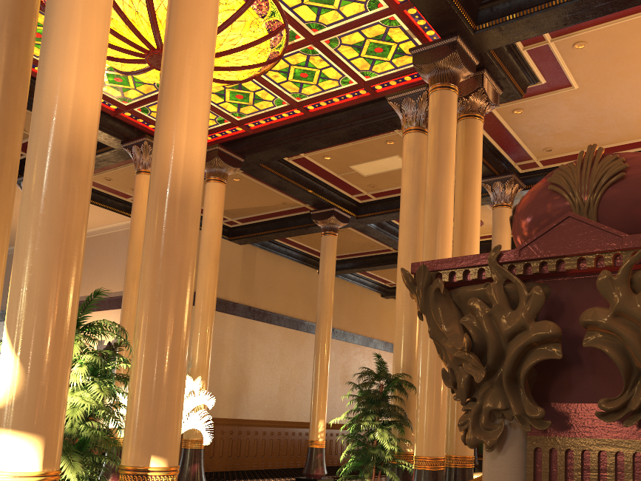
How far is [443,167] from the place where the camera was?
7832mm

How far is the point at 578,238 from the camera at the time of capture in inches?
30.1

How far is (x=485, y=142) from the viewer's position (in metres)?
11.3

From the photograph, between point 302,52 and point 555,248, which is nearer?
point 555,248

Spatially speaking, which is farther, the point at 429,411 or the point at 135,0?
the point at 135,0

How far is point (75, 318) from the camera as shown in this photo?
3.64 metres

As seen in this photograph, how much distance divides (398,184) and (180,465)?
695 cm

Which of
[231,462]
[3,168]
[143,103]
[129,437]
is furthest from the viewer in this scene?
[231,462]

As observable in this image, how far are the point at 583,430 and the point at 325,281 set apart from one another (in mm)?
13088

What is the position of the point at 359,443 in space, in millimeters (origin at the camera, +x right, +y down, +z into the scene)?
(511, 2470, 7575)

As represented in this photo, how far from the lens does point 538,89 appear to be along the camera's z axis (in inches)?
379

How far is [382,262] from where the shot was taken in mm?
18603

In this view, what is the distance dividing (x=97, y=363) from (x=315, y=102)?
6.73 metres

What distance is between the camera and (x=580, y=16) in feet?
24.8

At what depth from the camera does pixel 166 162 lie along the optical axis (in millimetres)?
4412

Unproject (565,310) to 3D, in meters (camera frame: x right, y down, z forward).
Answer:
(0.31, 0.09, 0.80)

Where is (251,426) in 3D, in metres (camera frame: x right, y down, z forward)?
(-1.77, 4.95, 16.77)

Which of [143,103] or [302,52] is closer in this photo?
[302,52]

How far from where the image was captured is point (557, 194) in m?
0.90

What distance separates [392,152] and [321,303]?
3.61m

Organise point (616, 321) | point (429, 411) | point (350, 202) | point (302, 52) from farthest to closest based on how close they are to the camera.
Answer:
point (350, 202) > point (302, 52) > point (429, 411) > point (616, 321)

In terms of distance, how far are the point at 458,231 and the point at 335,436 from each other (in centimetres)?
1299

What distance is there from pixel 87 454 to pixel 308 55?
6.45 m
